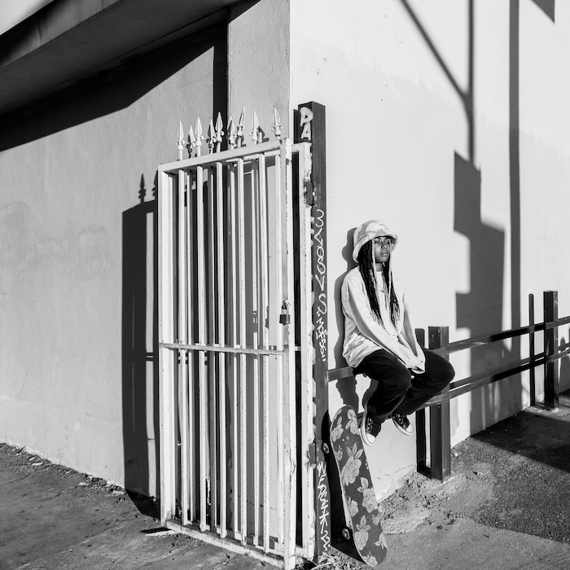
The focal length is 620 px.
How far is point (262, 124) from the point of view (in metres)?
3.71

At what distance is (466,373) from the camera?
5332 mm

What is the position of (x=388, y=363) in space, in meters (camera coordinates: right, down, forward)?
(0.60, 0.46, 3.58)

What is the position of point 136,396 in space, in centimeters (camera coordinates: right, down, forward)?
(-115, 87, 477)

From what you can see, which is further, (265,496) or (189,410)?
(189,410)

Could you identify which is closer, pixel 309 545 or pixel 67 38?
pixel 309 545

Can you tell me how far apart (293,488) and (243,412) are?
0.53 meters

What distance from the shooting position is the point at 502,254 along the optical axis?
5.88m

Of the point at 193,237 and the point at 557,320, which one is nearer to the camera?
the point at 193,237

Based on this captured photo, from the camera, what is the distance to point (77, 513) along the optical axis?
4418 mm

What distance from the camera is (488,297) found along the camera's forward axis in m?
5.62

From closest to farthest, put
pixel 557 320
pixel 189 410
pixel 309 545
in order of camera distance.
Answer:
pixel 309 545 < pixel 189 410 < pixel 557 320

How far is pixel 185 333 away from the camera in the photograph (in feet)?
13.0

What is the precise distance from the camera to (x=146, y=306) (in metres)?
4.69

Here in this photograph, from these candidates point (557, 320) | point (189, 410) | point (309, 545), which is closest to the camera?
point (309, 545)

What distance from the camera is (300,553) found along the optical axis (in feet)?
11.5

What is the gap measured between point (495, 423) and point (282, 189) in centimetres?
364

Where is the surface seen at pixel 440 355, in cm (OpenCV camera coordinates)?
(111, 50, 439)

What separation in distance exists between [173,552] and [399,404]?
162cm

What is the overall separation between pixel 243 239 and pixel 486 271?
283 cm

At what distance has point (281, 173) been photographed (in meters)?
3.43

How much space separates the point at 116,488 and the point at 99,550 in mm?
1050

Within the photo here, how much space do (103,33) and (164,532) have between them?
136 inches
